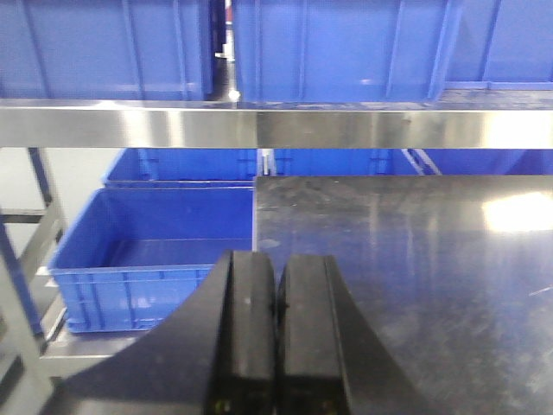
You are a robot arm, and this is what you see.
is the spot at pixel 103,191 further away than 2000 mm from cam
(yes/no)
no
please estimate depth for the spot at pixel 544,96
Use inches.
about 26.8 in
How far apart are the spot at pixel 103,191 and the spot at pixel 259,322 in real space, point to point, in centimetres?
about 110.5 cm
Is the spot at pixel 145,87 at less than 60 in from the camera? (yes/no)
yes
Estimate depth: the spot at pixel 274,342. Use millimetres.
about 87 mm
